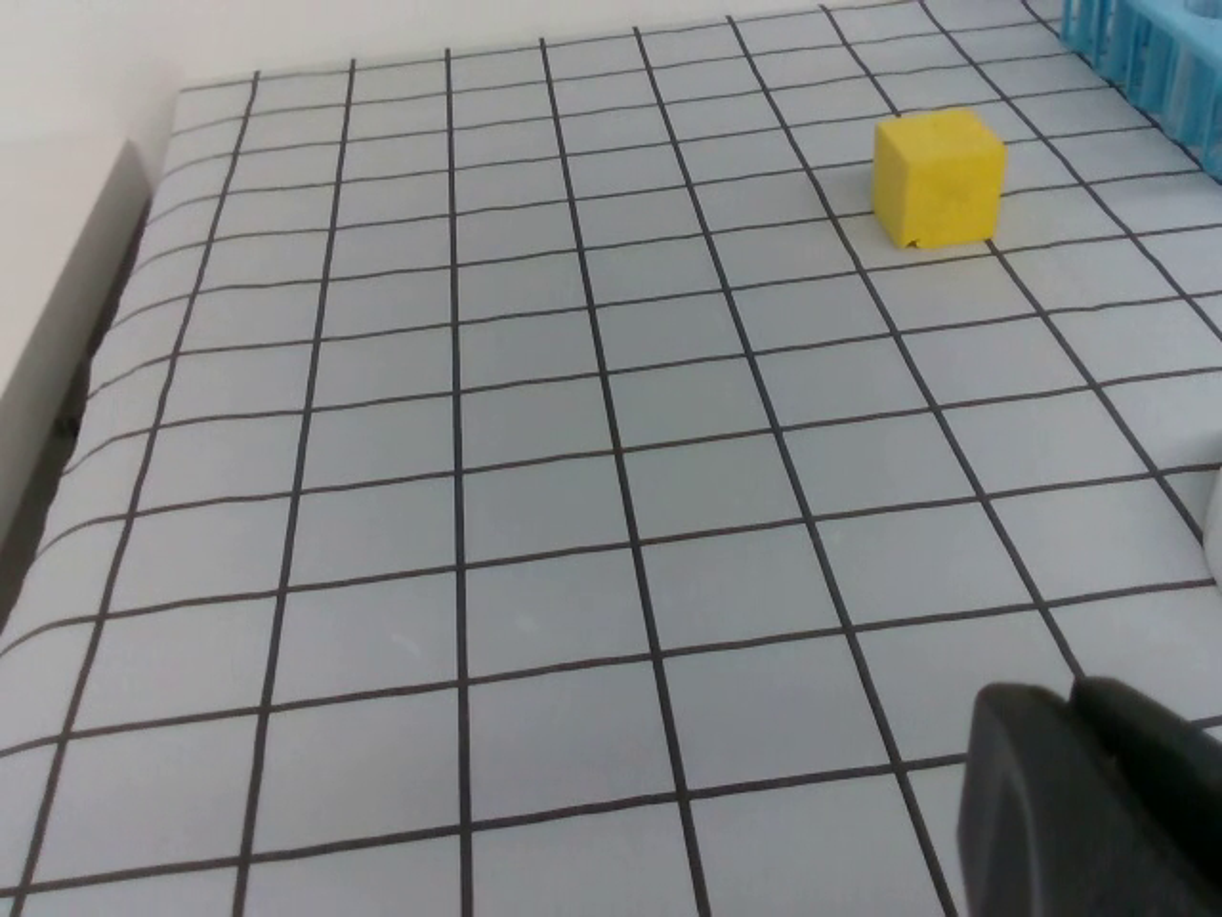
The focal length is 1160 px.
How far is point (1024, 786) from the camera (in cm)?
9.4
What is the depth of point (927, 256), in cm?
44.7
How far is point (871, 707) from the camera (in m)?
0.286
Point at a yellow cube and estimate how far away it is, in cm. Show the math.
Location: (940, 163)
Opposite edges: (938, 111), (938, 245)
Apparent size = 245 − 111 = 134 px
True size ≈ 5.2 cm
Distance = focal length × true size ÷ apparent size = 1160 × 5.2 ÷ 134 = 45.0 cm
